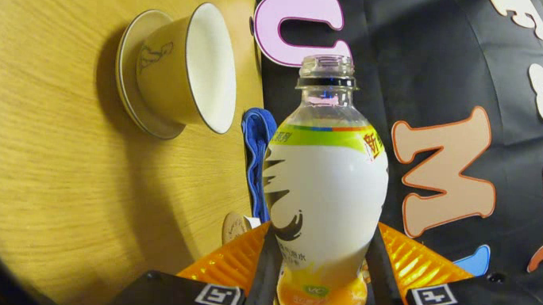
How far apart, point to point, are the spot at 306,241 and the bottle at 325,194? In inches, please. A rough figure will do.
1 in
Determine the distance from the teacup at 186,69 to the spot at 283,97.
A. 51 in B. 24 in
B. 24 in
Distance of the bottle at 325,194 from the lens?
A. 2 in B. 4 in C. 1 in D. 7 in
B. 4 in
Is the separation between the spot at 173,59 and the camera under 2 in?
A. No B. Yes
A. No
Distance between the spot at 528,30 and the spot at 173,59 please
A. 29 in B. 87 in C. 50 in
C. 50 in
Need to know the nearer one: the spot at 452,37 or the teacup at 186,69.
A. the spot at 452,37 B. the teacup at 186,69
B. the teacup at 186,69
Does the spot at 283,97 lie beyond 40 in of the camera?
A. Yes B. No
B. No
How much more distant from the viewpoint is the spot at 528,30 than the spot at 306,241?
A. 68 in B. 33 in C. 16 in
C. 16 in
